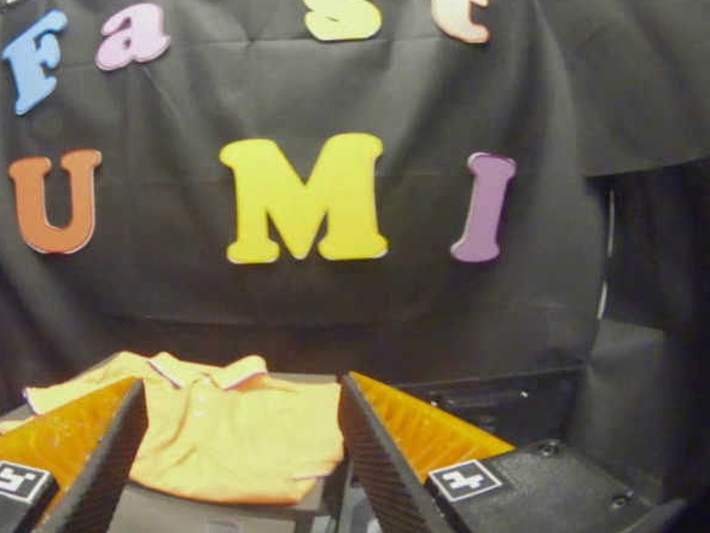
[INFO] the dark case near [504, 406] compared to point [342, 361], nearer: dark case near [504, 406]
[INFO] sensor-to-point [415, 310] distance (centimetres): 93.2
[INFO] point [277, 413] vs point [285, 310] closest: point [277, 413]
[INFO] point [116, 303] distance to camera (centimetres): 87.8
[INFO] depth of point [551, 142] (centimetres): 85.5
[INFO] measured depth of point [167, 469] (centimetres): 29.1
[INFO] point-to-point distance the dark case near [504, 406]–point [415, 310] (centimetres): 42.3
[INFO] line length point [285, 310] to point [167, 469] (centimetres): 62.5
